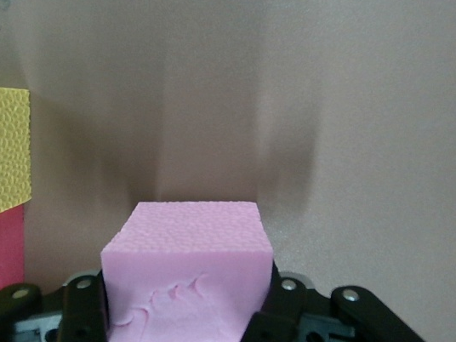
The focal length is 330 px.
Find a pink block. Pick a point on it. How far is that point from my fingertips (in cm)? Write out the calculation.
Where the fingertips would meet: pixel (194, 266), depth ~ 16.4 cm
Pink block: pixel (187, 265), depth ~ 11.3 cm
Forward = object depth - fingertip depth = 11.3 - 16.4 = -5.1 cm
Right of the fingertips ~ 0.1 cm
Down from the fingertips ~ -2.0 cm
Distance = sqrt(forward**2 + right**2 + down**2) = sqrt((-5.1)**2 + 0.1**2 + (-2.0)**2) = 5.5 cm
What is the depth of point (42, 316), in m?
0.104
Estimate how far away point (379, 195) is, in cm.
16.7
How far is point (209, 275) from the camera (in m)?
0.113
